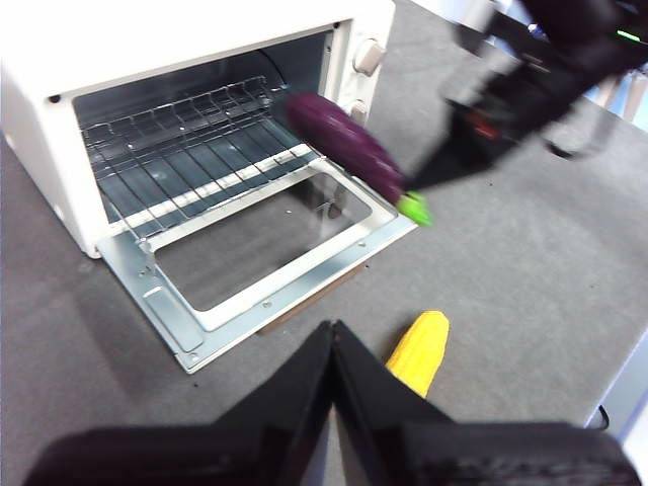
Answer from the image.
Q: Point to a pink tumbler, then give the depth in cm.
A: This image doesn't seem to have a pink tumbler in it.
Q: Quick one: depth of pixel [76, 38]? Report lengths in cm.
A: around 34.6 cm
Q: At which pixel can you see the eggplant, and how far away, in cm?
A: [344, 148], 36.7 cm
